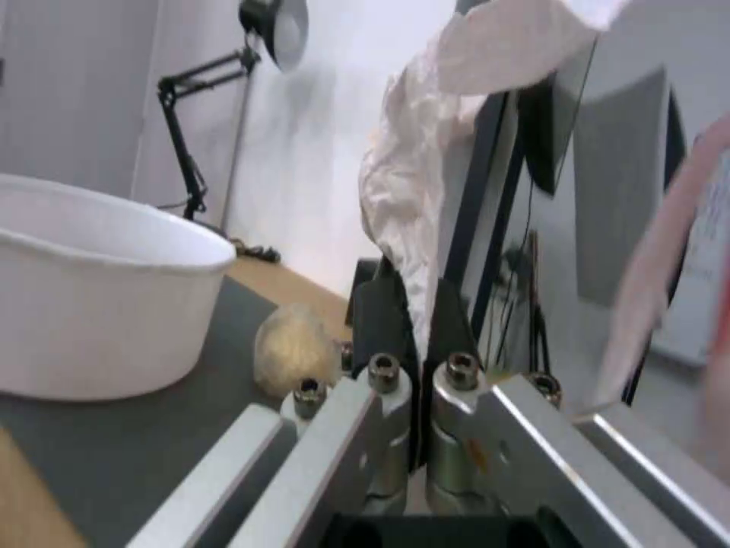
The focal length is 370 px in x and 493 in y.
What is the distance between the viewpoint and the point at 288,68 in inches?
31.19

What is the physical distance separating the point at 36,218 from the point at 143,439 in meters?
0.227

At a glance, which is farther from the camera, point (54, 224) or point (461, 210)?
point (461, 210)

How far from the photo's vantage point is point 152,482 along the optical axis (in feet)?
0.794

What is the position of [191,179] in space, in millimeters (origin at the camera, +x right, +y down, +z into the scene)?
(-406, -163, 850)

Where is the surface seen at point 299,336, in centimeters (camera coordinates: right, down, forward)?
(-6.7, 4.7, 36.8)

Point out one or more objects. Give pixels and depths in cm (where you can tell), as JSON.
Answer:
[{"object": "small knotted clear bag", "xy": [292, 360]}, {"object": "crumpled white tissue", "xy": [414, 183], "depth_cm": 12.4}]

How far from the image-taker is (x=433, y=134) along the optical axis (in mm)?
120

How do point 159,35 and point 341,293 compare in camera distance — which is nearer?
point 341,293

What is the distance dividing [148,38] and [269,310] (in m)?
0.915

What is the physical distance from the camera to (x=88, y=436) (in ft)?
0.838

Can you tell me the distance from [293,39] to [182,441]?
67.1 cm

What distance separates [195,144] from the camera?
1.043 metres

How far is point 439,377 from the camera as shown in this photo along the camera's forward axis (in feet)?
0.323

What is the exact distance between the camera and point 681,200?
0.569ft

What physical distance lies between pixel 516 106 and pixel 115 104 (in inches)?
43.16

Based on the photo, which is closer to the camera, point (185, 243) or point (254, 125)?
point (185, 243)

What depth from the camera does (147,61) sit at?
1117mm
